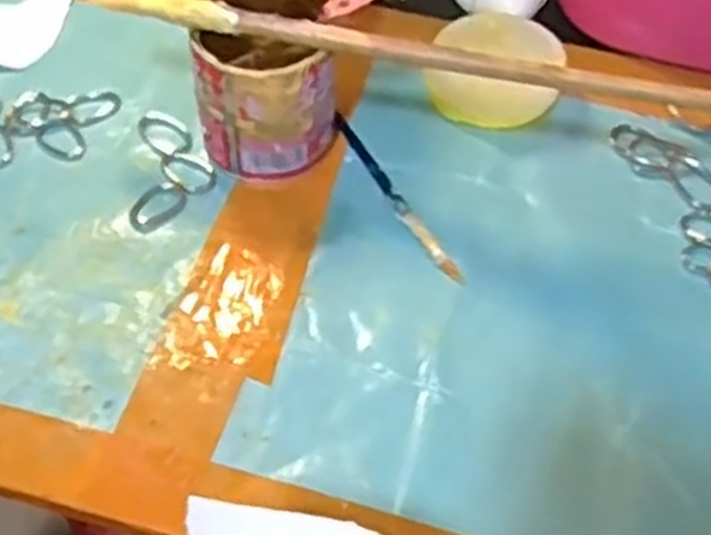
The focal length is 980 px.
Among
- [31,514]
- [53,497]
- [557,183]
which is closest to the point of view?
[53,497]

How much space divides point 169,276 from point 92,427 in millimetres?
81

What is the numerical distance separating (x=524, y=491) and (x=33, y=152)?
0.940ft

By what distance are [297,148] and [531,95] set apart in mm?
120

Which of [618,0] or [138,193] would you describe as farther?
[618,0]

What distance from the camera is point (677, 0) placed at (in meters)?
0.495

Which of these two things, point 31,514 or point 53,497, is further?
point 31,514

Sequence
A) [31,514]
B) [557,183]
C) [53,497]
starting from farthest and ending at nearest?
[31,514] → [557,183] → [53,497]

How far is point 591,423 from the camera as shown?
0.398 metres

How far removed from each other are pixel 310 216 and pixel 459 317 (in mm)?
87

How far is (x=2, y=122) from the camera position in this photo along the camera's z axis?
49.1 cm

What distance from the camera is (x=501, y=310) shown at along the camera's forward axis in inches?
17.04

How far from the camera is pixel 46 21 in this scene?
0.537 meters

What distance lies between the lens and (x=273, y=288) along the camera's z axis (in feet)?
1.432

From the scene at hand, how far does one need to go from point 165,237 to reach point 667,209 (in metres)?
0.237

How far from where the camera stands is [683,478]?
386mm

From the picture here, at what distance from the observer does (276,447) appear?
0.390 meters

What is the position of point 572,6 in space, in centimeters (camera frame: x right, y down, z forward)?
(11.6, -13.9, 53.6)

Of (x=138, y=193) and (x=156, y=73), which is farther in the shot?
(x=156, y=73)

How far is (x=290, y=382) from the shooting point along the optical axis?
410mm

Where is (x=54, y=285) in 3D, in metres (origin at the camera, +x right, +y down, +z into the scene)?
(-0.135, 0.008, 0.433)

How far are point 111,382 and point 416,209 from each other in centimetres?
16.1

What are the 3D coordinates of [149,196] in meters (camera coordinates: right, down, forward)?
(-0.097, -0.033, 0.458)
